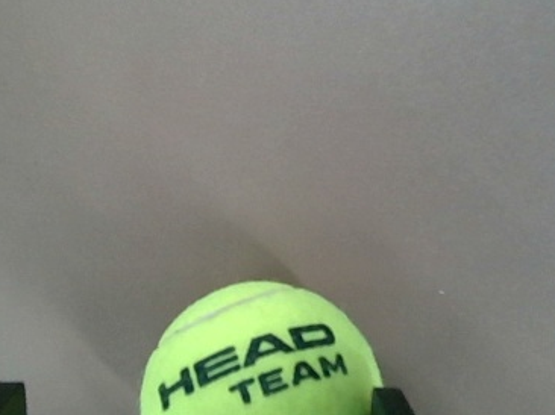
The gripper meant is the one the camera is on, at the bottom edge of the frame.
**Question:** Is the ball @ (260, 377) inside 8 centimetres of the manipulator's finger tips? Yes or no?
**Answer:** Yes

